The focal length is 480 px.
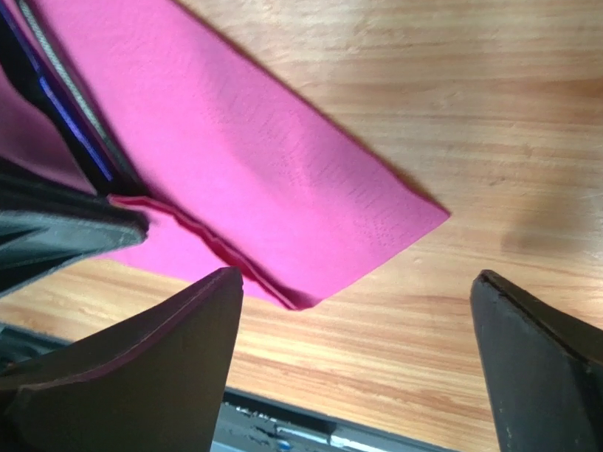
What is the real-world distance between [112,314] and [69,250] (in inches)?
6.32

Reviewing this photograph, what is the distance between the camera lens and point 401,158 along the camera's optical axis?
141mm

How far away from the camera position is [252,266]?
0.732 feet

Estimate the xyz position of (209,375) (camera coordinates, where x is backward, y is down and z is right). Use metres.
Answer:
(-0.125, 0.038, -0.023)

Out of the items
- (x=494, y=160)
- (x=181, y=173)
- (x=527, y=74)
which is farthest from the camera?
(x=181, y=173)

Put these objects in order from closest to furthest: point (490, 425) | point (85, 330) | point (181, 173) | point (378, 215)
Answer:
point (378, 215), point (181, 173), point (490, 425), point (85, 330)

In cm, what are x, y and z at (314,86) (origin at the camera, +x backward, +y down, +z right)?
(-13.5, -4.0, 0.4)

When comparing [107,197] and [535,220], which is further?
[107,197]

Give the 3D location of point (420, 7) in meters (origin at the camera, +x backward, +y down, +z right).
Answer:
(-0.106, -0.050, 0.027)

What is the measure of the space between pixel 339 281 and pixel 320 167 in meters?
0.06

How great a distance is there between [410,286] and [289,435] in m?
0.27

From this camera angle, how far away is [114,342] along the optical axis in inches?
3.74

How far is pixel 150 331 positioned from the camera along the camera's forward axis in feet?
0.33

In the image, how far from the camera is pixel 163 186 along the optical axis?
206 millimetres

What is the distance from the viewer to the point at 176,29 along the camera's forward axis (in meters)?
0.14

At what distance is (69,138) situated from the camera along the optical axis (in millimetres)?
199

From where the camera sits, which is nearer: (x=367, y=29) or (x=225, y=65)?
(x=367, y=29)

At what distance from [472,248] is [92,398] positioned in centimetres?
12.2

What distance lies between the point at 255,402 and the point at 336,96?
0.33m

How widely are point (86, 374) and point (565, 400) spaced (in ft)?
0.26

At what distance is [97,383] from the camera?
75 mm

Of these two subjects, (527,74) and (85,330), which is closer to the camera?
(527,74)

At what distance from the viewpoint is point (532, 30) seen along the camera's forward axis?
0.10m
